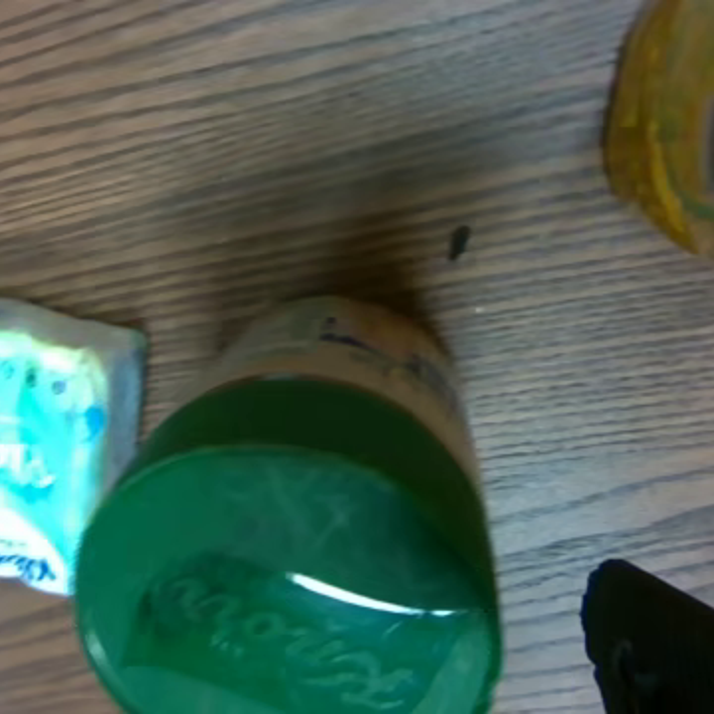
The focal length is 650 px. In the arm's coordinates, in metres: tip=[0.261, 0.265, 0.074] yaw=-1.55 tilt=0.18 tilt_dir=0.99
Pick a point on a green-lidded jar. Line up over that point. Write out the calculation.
Green-lidded jar: at (288, 586)
Spot straight below the gripper: (278, 590)
Offset right in the image ≈ 0.002 m
Offset up in the image ≈ 0.004 m
Image right, in the arm's axes = (cos(yaw), sin(yaw)) = (cos(-1.55), sin(-1.55)) = (0.021, -1.000)
Image up, in the arm's axes = (-sin(yaw), cos(yaw)) = (1.000, 0.021)
Move = offset right * image right + offset up * image up = 0.002 * (0.021, -1.000) + 0.004 * (1.000, 0.021) = (0.004, -0.002) m
Goal = tip + move = (0.261, 0.265) + (0.004, -0.002) = (0.265, 0.263) m
Length of the move = sqrt(0.004^2 + (-0.002)^2) = 0.004 m
Lined up already (within 0.02 m)? 0.004 < 0.02, so yes
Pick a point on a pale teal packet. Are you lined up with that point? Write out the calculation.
Pale teal packet: at (32, 369)
Spot straight below the gripper: (278, 590)
Offset right in the image ≈ -0.070 m
Offset up in the image ≈ 0.009 m
Image right, in the arm's axes = (cos(yaw), sin(yaw)) = (cos(-1.55), sin(-1.55)) = (0.021, -1.000)
Image up, in the arm's axes = (-sin(yaw), cos(yaw)) = (1.000, 0.021)
Move = offset right * image right + offset up * image up = -0.070 * (0.021, -1.000) + 0.009 * (1.000, 0.021) = (0.008, 0.070) m
Goal = tip + move = (0.261, 0.265) + (0.008, 0.070) = (0.269, 0.335) m
Length of the move = sqrt(0.008^2 + 0.070^2) = 0.070 m
Lined up (within 0.02 m)? 0.070 >= 0.02, so no
